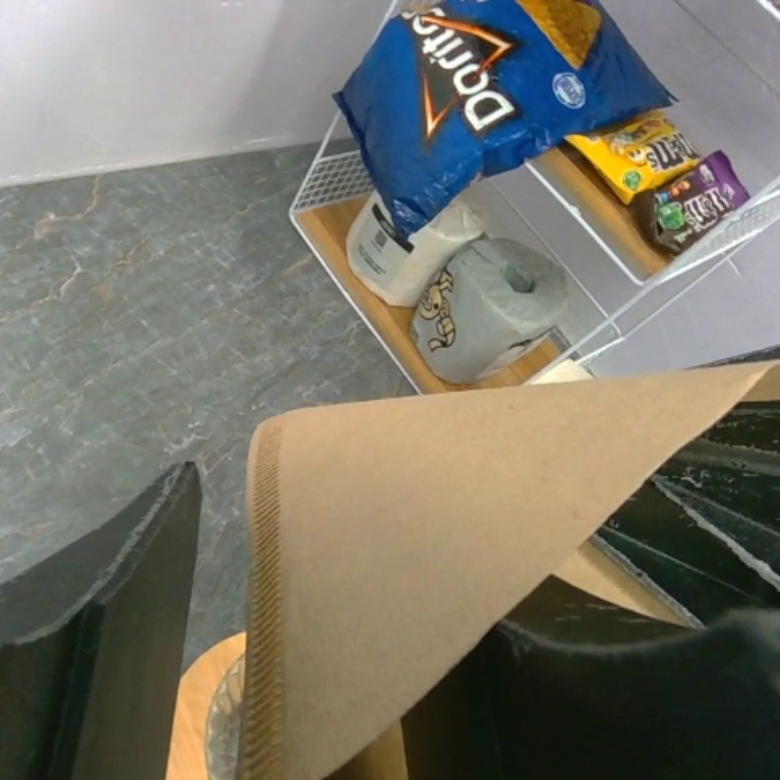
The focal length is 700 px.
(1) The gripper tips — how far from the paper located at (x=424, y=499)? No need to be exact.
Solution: 5 cm.
